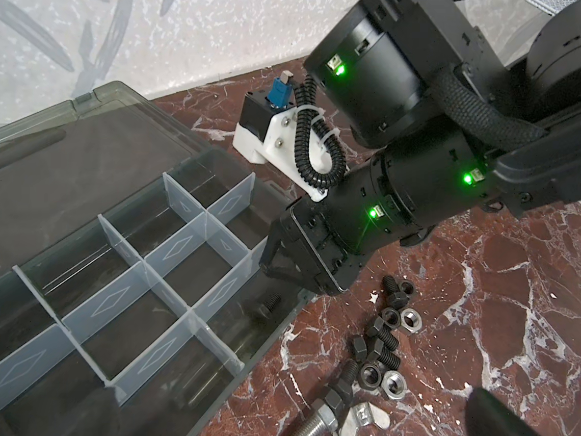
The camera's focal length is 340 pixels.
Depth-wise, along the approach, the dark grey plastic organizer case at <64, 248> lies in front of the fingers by 8 inches.
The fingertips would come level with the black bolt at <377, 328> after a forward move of 8 inches.
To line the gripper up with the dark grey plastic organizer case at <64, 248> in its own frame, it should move 8 inches to the left and 3 inches down.
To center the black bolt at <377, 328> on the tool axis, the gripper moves 3 inches to the right and 6 inches down.
